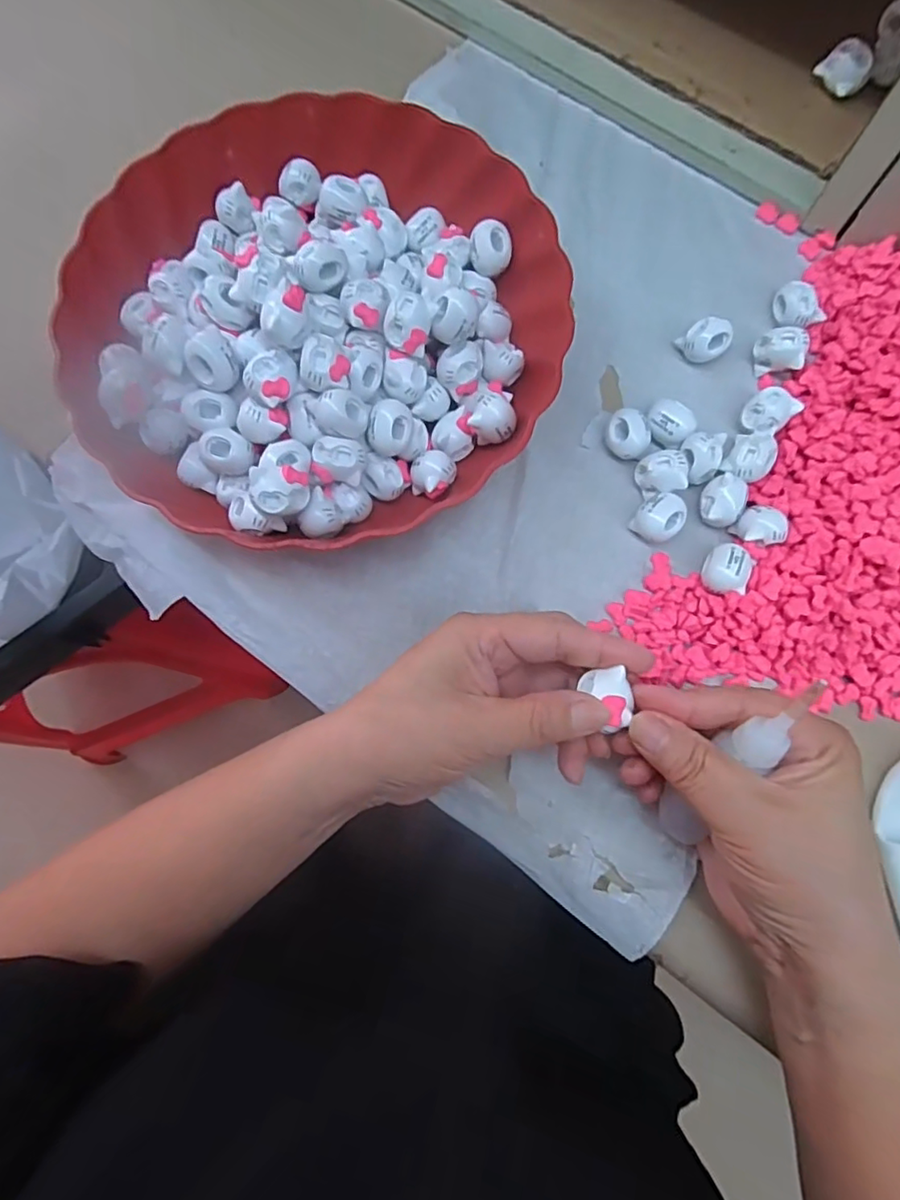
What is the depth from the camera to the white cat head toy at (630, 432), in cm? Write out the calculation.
Edges: (627, 408), (627, 461)
True size across the line of sight ≈ 2.8 cm
Size in the image = 461 − 408 = 53 px
Focal length ≈ 580 px
Distance from the camera = focal length × true size / size in the image = 580 × 2.8 / 53 = 30.6 cm
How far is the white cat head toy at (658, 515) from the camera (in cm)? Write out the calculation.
Edges: (631, 520), (686, 520)
True size across the line of sight ≈ 2.8 cm
Size in the image = 686 − 631 = 55 px
Distance from the camera = focal length × true size / size in the image = 580 × 2.8 / 55 = 29.5 cm
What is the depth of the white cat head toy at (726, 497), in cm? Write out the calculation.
Edges: (724, 473), (723, 529)
True size across the line of sight ≈ 2.8 cm
Size in the image = √((724 − 723)² + (529 − 473)²) = 56 px
Distance from the camera = focal length × true size / size in the image = 580 × 2.8 / 56 = 29.0 cm
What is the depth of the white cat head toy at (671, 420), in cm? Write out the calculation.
Edges: (647, 423), (697, 423)
True size across the line of sight ≈ 2.6 cm
Size in the image = 697 − 647 = 50 px
Distance from the camera = focal length × true size / size in the image = 580 × 2.6 / 50 = 30.2 cm
